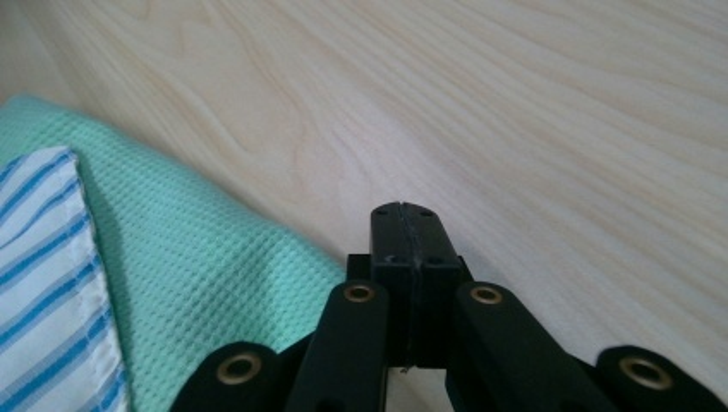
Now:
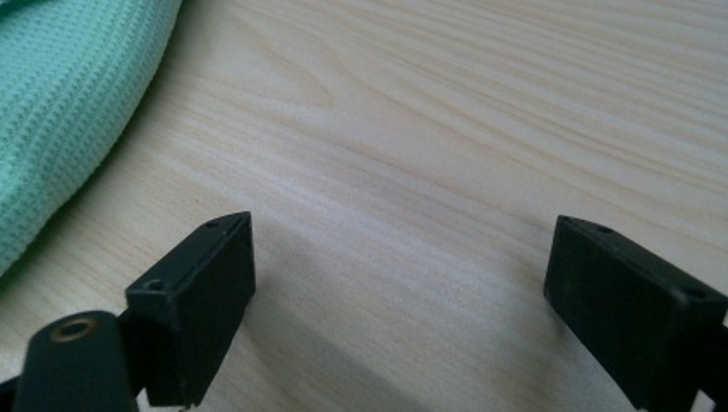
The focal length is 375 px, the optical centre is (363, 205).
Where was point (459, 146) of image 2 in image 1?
out of view
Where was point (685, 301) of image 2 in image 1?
on the gripper
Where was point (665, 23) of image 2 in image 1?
out of view
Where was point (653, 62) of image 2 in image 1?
out of view
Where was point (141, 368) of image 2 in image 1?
on the gripper
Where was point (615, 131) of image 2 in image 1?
out of view
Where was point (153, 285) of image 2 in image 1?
on the gripper
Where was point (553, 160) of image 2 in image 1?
out of view
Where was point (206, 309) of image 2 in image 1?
on the gripper
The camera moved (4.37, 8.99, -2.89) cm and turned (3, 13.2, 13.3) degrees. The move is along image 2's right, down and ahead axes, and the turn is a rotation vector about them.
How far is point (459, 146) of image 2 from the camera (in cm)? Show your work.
Match in image 1: out of view, so can't triangulate
Depth by eye ≈ 12.7 cm
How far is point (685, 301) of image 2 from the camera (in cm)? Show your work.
Match in image 1: it moves with the camera, so can't triangulate
Depth by eye ≈ 5.7 cm
